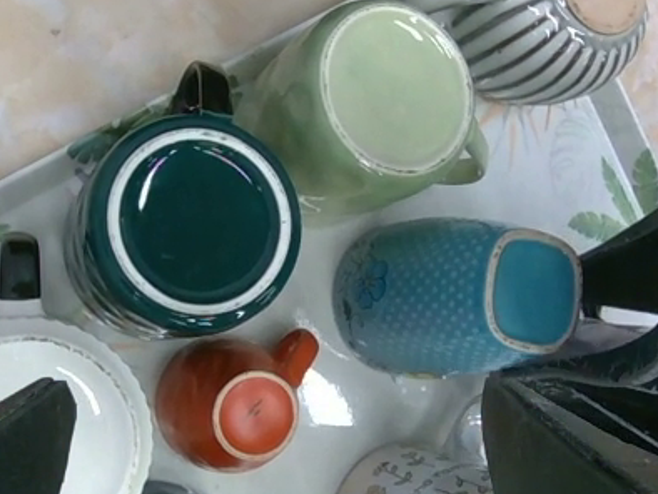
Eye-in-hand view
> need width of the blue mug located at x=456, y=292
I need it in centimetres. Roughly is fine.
7
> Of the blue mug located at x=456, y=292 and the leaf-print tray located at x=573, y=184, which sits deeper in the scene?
leaf-print tray
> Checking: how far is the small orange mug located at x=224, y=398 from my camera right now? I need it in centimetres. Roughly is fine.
30
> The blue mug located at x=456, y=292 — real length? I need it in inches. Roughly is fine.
5
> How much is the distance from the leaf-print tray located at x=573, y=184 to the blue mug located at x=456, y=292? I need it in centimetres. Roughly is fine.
20
